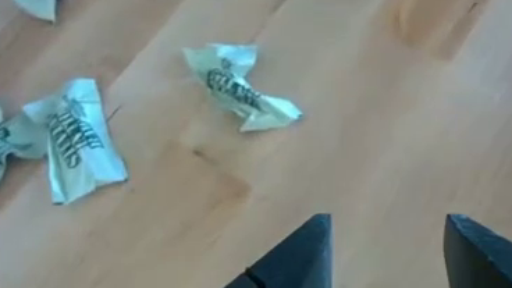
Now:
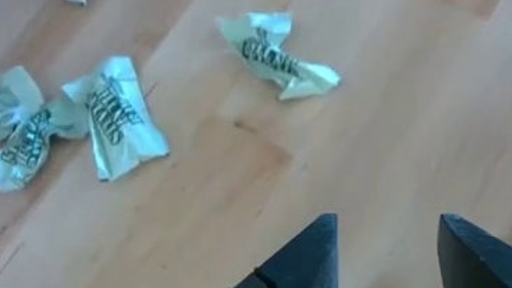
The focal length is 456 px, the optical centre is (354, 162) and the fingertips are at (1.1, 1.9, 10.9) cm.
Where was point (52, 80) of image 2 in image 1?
[13, 98]
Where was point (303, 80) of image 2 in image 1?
[264, 113]
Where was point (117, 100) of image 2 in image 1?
[78, 123]
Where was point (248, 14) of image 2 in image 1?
[214, 45]
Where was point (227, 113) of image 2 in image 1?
[187, 142]
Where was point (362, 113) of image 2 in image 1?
[321, 149]
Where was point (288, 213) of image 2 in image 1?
[244, 242]
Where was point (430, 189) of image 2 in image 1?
[385, 226]
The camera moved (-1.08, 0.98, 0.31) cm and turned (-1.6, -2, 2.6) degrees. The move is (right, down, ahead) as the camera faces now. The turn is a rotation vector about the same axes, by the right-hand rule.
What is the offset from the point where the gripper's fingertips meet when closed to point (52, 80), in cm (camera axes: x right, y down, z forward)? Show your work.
In image 1: (13, 98)
Lens distortion: small
Corrected for the turn = (13, 98) rotated by (1.6, 2, -2.6) degrees = (33, 102)
Disparity in y = 102 − 80 = 22 px
Pixels from centre = 102 − 162 = -60 px
Depth = (focal length × move down − pixels from centre × move ahead) / disparity = (456 × 0.98 − (-60) × 0.31) / 22 = (446.88 − (-18.6)) / 22 = 465.48 / 22 = 21.2 cm
Right of the camera ≈ -14.2 cm
Down from the camera ≈ -3.9 cm
Offset = (right, down, depth) − fingertips = (-14.2, -3.9, 21.2) − (1.1, 1.9, 10.9) = (-15.3, -5.8, 10.3) cm
Is that point where the fingertips would close? no
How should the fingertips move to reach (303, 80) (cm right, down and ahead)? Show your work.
In image 1: (264, 113)
Lens distortion: small
Corrected for the turn = (264, 113) rotated by (1.6, 2, -2.6) degrees = (278, 104)
Disparity in x = 278 − 303 = -25 px
Pixels from centre = 278 − 354 = -76 px
Depth = (focal length × move right − pixels from centre × move ahead) / disparity = (456 × (-1.08) − (-76) × 0.31) / (-25) = (-492.48 − (-23.56)) / (-25) = -468.92 / (-25) = 18.8 cm
Right of the camera = (x − centre x) × depth / focal length = (303 − 354) × 18.8 / 456 = -2.1 cm
Down from the camera = (y − centre y) × depth / focal length = (80 − 162) × 18.8 / 456 = -3.4 cm
Offset = (right, down, depth) − fingertips = (-2.1, -3.4, 18.8) − (1.1, 1.9, 10.9) = (-3.2, -5.3, 7.9) cm
Is that point where the fingertips would close? no
